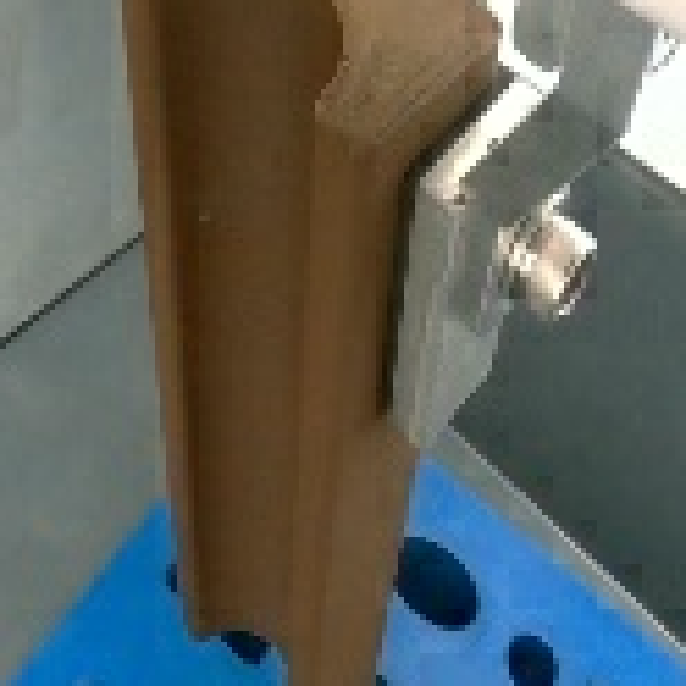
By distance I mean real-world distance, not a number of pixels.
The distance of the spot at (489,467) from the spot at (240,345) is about 0.350 meters.
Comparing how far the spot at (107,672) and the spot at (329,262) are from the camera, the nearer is the spot at (329,262).
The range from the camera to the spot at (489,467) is 0.496 meters.
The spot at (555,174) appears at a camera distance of 0.110 meters.
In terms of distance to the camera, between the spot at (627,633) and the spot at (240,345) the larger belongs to the spot at (627,633).
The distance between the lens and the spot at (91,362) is 0.511 meters.
